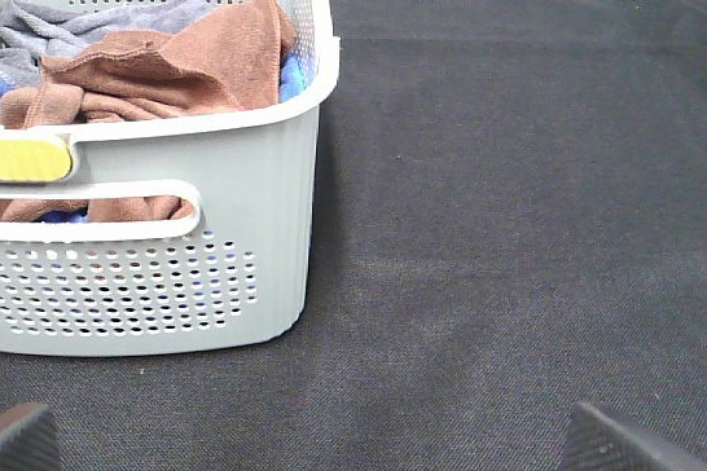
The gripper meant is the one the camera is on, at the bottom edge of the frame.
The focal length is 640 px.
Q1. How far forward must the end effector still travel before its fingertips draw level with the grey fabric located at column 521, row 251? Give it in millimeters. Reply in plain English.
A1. For the fingertips to be even with the grey fabric located at column 521, row 251, the arm must advance 368 millimeters.

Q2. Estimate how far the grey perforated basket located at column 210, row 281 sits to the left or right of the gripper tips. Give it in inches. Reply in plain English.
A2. The left/right displacement of the grey perforated basket located at column 210, row 281 relative to the tool tip is 2.2 inches to the left.

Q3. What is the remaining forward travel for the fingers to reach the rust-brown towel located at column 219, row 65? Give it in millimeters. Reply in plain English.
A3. In the gripper's forward direction, the gap from the tips to the rust-brown towel located at column 219, row 65 measures 429 millimeters.

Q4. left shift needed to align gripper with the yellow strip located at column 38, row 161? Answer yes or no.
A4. yes

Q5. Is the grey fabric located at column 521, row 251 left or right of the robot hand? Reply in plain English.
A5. Horizontally, the grey fabric located at column 521, row 251 is offset from the gripper to the right.

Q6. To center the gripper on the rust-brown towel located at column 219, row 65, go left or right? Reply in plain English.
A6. Relative to the end effector, the rust-brown towel located at column 219, row 65 falls on the left.

